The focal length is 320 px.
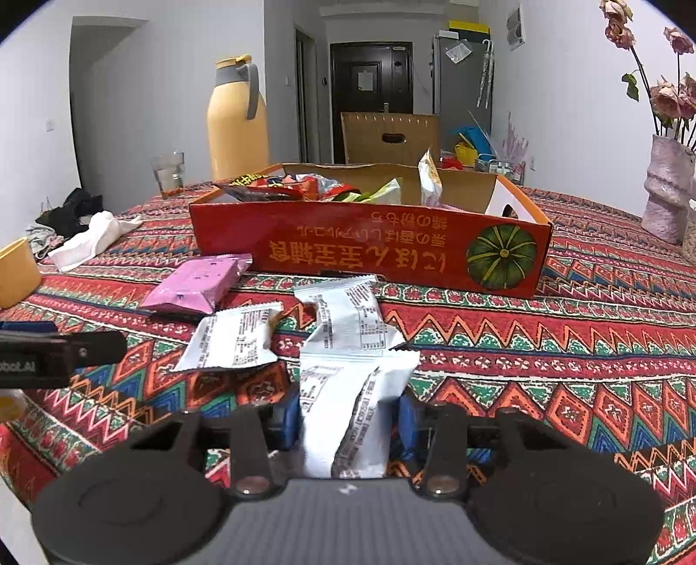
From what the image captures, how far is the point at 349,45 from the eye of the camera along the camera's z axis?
3.466 meters

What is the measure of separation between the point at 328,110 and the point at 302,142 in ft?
4.061

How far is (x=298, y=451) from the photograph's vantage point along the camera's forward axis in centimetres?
10.6

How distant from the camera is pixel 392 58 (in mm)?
3504

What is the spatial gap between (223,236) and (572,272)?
36.5cm

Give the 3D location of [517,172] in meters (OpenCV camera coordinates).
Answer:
(1.100, -0.926, 1.770)

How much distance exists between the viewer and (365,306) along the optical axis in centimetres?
20.8

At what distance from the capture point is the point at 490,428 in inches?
3.33

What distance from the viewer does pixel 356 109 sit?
13.300 feet

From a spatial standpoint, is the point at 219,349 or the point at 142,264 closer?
the point at 219,349

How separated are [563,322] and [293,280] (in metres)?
0.232

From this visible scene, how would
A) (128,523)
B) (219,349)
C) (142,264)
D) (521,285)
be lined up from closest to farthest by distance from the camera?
1. (128,523)
2. (219,349)
3. (521,285)
4. (142,264)

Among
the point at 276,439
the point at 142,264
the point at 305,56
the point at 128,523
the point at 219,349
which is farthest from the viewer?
the point at 305,56

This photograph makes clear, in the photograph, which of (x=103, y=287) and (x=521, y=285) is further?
(x=103, y=287)

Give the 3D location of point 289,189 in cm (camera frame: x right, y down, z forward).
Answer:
(-4.9, -10.2, 24.8)

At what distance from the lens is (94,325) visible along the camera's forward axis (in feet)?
0.754

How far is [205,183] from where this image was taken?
750 millimetres

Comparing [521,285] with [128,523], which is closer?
[128,523]

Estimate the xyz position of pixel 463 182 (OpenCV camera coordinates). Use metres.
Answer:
(0.157, -0.182, 0.403)

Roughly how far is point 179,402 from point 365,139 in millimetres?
1193

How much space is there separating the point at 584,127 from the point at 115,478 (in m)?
1.577

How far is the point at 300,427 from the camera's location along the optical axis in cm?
11.0

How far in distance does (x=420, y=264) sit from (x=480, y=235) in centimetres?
5.4
